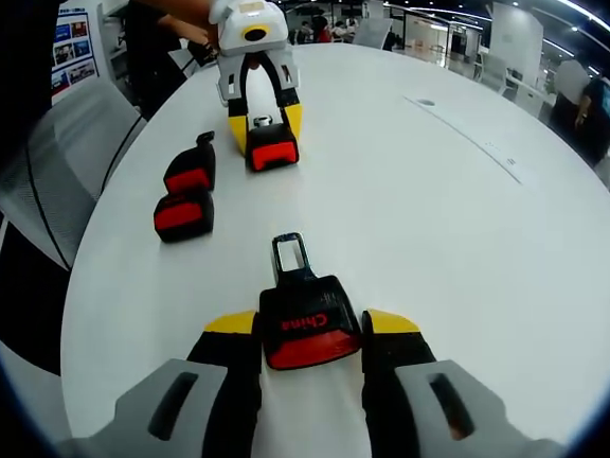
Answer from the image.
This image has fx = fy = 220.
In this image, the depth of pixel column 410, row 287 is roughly fourteen centimetres.
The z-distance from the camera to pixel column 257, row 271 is sixteen centimetres.
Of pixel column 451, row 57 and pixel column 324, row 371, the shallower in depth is pixel column 324, row 371.
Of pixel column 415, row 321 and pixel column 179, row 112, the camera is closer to pixel column 415, row 321.
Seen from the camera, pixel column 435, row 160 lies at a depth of twenty-three centimetres.
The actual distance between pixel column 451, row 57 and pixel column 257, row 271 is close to five hundred seventy-seven centimetres.
